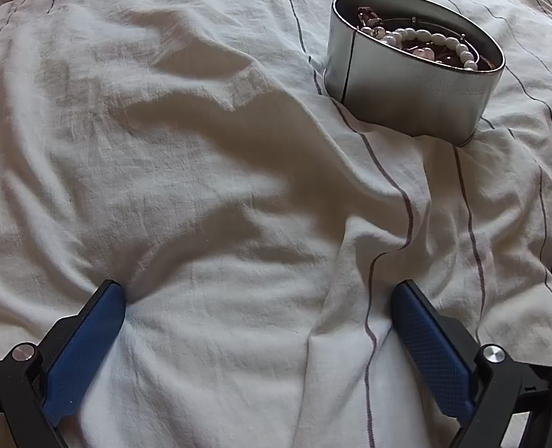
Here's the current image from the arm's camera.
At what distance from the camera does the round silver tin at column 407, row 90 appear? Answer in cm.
12.6cm
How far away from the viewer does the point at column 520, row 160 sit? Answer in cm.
12.6cm
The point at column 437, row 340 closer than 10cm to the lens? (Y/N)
Y
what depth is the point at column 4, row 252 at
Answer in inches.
3.8in
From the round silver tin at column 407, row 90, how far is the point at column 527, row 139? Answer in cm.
8.4cm
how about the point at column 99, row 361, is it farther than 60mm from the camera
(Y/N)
Y
